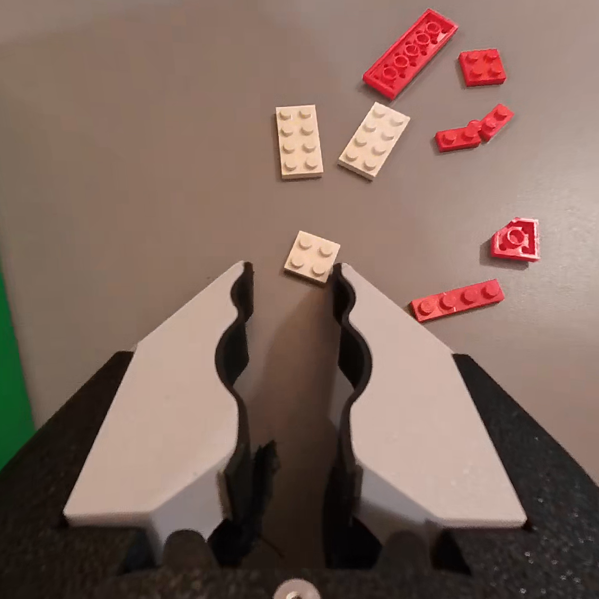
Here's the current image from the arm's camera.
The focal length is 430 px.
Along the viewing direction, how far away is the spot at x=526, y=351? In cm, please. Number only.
14.8
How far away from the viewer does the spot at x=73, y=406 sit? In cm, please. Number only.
7.9
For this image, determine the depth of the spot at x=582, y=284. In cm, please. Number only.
15.7
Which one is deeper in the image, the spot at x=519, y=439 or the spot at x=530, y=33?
spot at x=530, y=33
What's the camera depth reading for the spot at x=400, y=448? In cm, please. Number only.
7.3
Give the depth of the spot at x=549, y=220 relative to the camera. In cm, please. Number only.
16.5
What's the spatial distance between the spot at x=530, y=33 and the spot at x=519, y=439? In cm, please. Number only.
19.8
